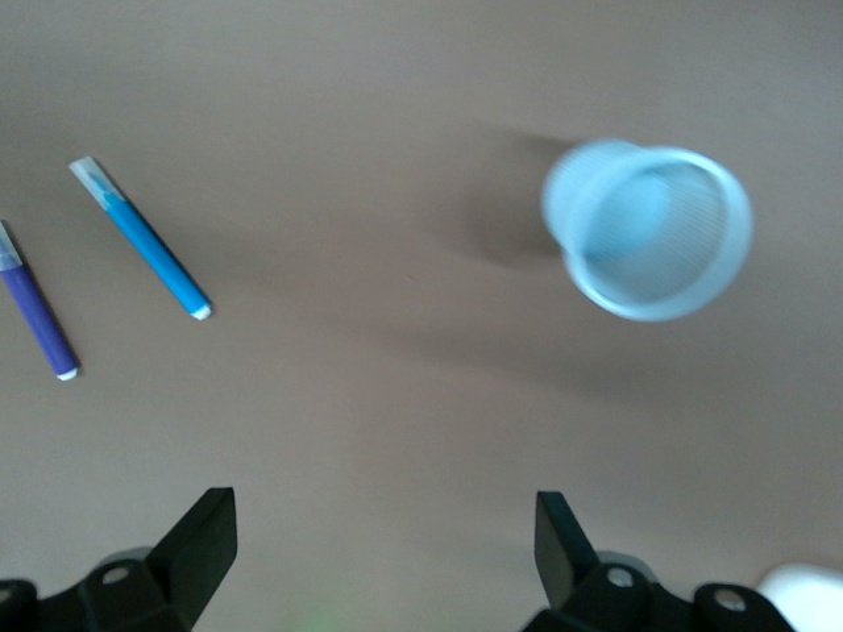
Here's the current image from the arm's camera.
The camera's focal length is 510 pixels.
To center the sky-blue marker located at column 86, row 170 on the gripper's axis, what sideways and vertical motion is required? I need it in mm. Return JSON. Use signs: + is right and up.
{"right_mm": -220, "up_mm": 139}

